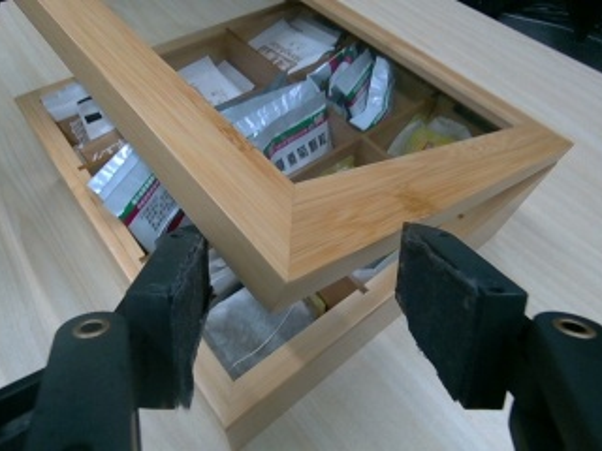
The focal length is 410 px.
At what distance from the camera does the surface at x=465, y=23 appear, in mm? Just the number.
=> 485
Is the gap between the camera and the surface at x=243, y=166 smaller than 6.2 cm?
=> no
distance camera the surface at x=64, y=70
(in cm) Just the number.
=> 36.5
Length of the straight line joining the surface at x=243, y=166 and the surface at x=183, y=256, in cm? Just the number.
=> 4.4
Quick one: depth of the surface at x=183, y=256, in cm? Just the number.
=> 8.2
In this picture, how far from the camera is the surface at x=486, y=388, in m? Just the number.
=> 0.076
